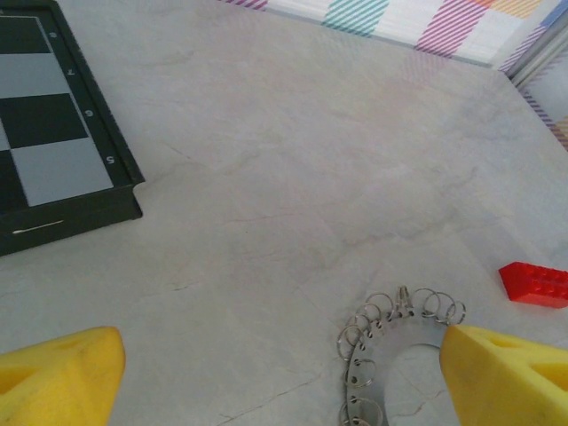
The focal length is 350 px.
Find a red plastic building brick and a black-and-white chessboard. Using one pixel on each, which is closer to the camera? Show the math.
Red plastic building brick: at (531, 284), depth ≈ 30.3 cm
Black-and-white chessboard: at (64, 150), depth ≈ 19.9 cm
Comparison: 19.9 < 30.3
Closer: black-and-white chessboard
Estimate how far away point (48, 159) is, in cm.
19.3
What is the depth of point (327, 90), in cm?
40.1
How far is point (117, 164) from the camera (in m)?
0.206
